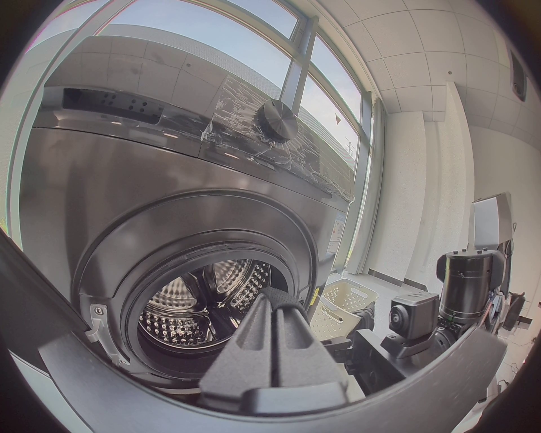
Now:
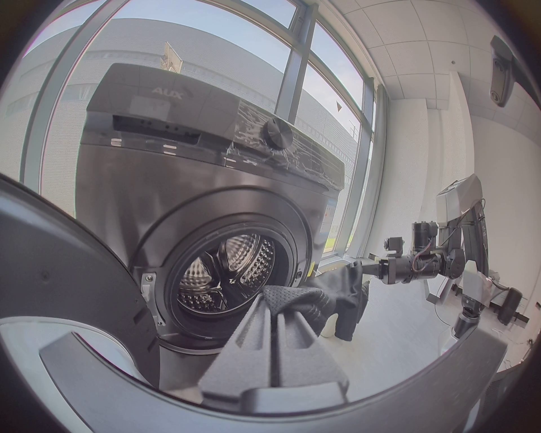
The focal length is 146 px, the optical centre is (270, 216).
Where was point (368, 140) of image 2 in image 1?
[366, 155]
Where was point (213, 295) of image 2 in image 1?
[199, 320]
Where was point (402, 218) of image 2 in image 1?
[402, 232]
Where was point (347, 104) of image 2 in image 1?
[346, 117]
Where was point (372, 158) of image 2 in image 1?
[370, 172]
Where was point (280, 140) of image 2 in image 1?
[281, 128]
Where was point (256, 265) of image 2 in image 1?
[249, 287]
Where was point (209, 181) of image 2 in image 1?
[173, 178]
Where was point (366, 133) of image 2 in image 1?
[364, 147]
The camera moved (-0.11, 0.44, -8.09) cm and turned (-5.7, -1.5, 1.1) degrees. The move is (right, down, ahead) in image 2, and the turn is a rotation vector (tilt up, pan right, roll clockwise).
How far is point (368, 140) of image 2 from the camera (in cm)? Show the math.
Match in image 1: (366, 155)
Lens distortion: too large to triangulate
Depth ≈ 183.7 cm
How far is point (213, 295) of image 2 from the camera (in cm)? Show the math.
Match in image 1: (199, 320)
Lens distortion: too large to triangulate
Depth ≈ 58.2 cm
